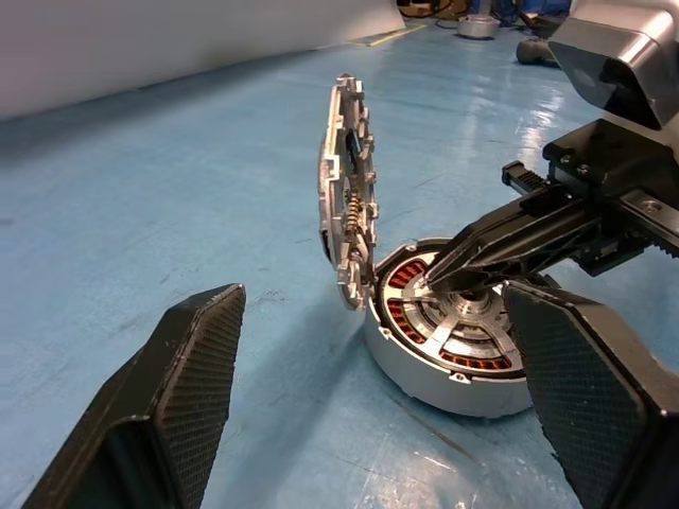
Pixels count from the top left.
(1) What is the depth value of pixel (416, 243)?
Solution: Around 22.3 centimeters.
(2) What is the depth value of the spoked rotor at pixel (472, 313)?
Solution: Around 18.6 centimeters.
(3) What is the depth value of pixel (599, 237)?
Solution: Around 17.8 centimeters.
(4) What is the depth value of pixel (623, 158)?
Solution: Around 16.3 centimeters.
(5) What is the depth value of pixel (484, 248)?
Solution: Around 18.2 centimeters.
